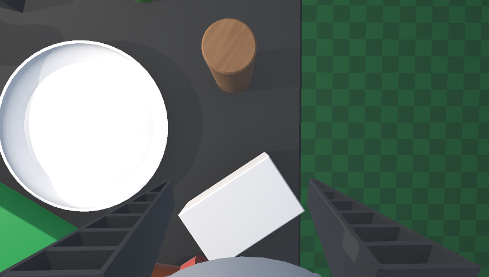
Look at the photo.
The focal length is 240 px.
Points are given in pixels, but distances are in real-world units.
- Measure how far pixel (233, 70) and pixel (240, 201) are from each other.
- 9 cm.
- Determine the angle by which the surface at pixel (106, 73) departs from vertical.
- 90°.
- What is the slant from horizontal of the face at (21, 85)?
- 31°.
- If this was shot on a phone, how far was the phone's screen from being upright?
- 88°.
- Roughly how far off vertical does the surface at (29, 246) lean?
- 90°.
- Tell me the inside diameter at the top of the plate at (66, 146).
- 13 cm.
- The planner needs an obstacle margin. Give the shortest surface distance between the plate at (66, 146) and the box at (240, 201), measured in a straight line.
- 4 cm.
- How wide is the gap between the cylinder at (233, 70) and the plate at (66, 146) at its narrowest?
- 4 cm.
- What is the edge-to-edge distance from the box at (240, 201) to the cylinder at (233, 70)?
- 5 cm.
